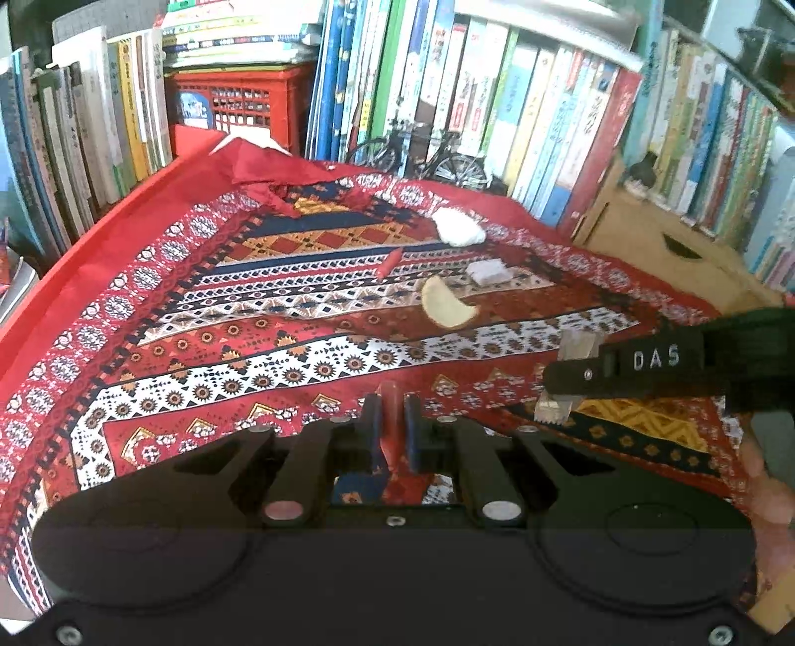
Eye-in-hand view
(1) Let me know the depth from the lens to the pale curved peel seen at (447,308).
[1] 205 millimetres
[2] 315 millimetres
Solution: [2] 315 millimetres
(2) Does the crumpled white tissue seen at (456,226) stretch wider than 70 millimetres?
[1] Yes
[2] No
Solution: [2] No
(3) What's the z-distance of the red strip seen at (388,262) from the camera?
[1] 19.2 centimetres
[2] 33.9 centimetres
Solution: [2] 33.9 centimetres
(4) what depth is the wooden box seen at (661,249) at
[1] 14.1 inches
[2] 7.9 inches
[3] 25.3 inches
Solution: [1] 14.1 inches
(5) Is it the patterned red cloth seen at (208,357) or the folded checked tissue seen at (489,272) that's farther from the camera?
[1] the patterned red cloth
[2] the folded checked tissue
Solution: [2] the folded checked tissue
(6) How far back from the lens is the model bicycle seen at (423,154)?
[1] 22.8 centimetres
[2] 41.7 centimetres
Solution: [2] 41.7 centimetres
